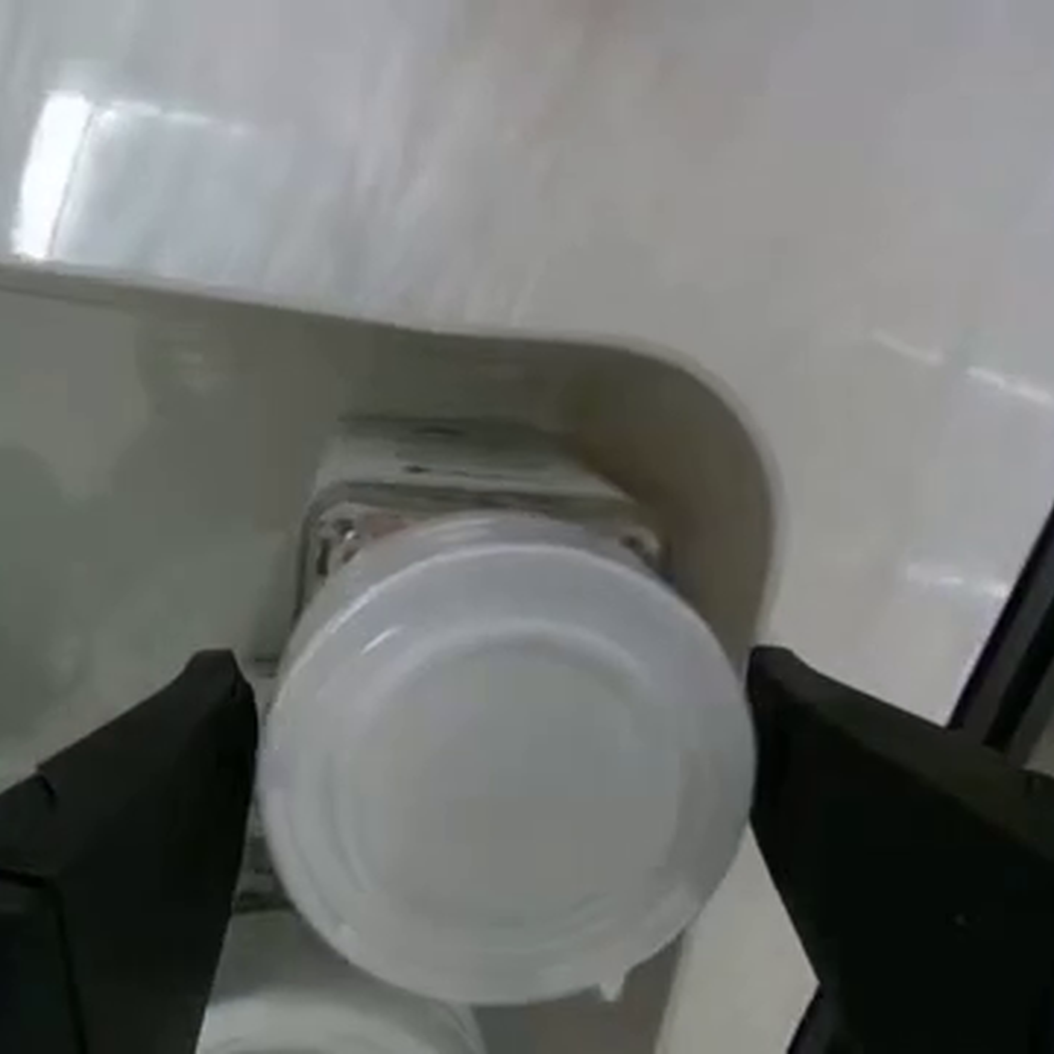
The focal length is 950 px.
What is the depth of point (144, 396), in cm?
18.7
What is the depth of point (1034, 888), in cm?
6.1
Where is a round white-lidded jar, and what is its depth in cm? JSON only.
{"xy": [507, 750], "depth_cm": 8.6}
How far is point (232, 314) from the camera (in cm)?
18.5
